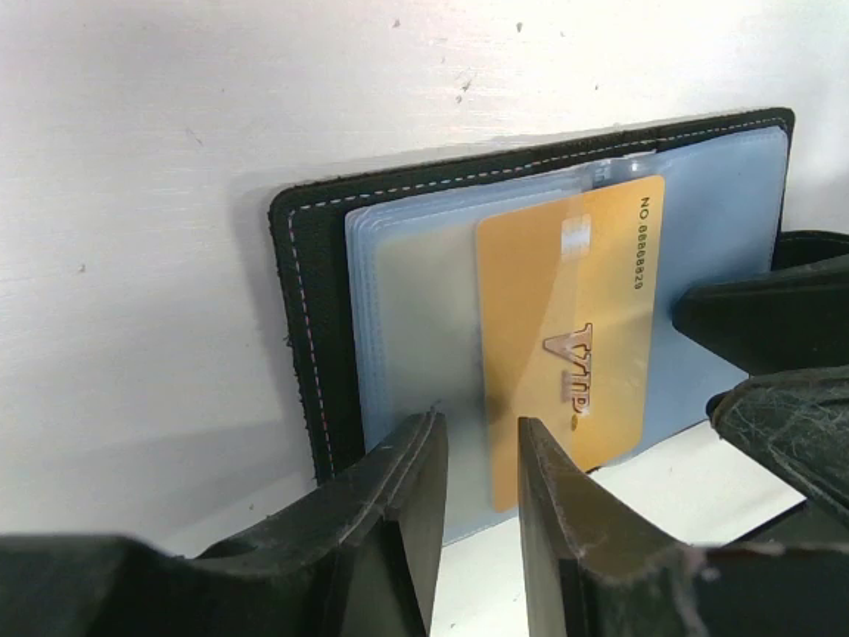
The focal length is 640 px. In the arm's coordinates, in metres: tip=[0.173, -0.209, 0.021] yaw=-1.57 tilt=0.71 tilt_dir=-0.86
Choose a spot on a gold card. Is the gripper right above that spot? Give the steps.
Gold card: pixel (565, 251)
Spot straight below the gripper: (461, 412)
Error right in the image: about 0.029 m
Error up in the image: about 0.036 m
Image right, in the arm's axes = (cos(yaw), sin(yaw)) = (cos(-1.57), sin(-1.57)) = (0.001, -1.000)
Image up, in the arm's axes = (-sin(yaw), cos(yaw)) = (1.000, 0.001)
Move = error right * image right + error up * image up = 0.029 * (0.001, -1.000) + 0.036 * (1.000, 0.001) = (0.036, -0.029) m
New position = tip + move = (0.173, -0.209) + (0.036, -0.029) = (0.209, -0.238) m
Distance to move = sqrt(0.036^2 + (-0.029)^2) = 0.046 m
Lined up (within 0.02 m)? 0.046 >= 0.02, so no
